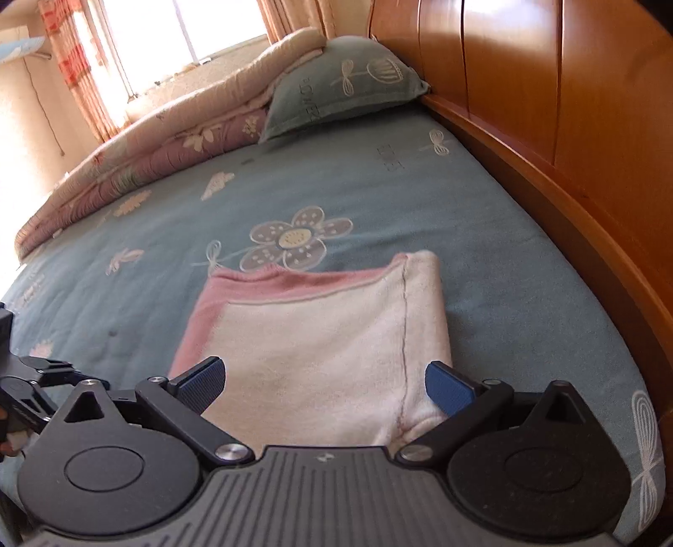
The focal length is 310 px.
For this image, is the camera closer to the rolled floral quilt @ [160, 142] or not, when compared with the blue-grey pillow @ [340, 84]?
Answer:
no
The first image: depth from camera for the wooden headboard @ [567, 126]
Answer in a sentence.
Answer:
Seen from the camera, the wooden headboard @ [567, 126] lies at a depth of 22 centimeters.
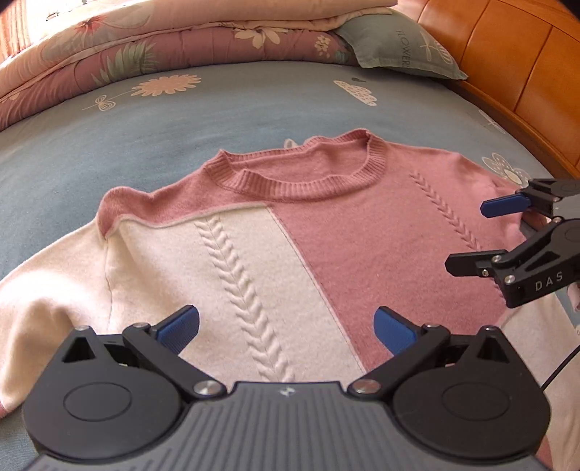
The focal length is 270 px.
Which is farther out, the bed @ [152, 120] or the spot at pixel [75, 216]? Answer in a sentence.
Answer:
Ranking the bed @ [152, 120] and the spot at pixel [75, 216] by depth, the farther comes out as the bed @ [152, 120].
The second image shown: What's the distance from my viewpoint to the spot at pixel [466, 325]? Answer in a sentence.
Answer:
Along the camera's viewing axis, the spot at pixel [466, 325] is 18 centimeters out.
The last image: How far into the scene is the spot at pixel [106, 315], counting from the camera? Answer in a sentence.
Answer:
Along the camera's viewing axis, the spot at pixel [106, 315] is 15 centimeters out.
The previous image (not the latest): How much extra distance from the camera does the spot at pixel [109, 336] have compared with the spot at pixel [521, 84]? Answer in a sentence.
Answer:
The depth of the spot at pixel [109, 336] exceeds that of the spot at pixel [521, 84] by 12 centimeters.
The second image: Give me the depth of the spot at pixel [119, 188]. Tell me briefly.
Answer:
The spot at pixel [119, 188] sits 20 centimeters from the camera.
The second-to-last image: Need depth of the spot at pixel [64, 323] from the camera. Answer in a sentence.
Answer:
The distance from the camera to the spot at pixel [64, 323] is 48 centimeters.
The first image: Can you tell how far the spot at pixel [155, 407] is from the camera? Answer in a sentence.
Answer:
The spot at pixel [155, 407] appears at a camera distance of 7 centimeters.
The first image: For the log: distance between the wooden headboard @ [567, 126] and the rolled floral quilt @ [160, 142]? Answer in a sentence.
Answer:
The wooden headboard @ [567, 126] and the rolled floral quilt @ [160, 142] are 109 centimeters apart.
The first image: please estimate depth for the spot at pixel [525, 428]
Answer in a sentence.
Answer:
Along the camera's viewing axis, the spot at pixel [525, 428] is 6 centimeters out.
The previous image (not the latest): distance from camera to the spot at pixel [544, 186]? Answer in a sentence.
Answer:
From the lens, the spot at pixel [544, 186] is about 27 centimeters away.
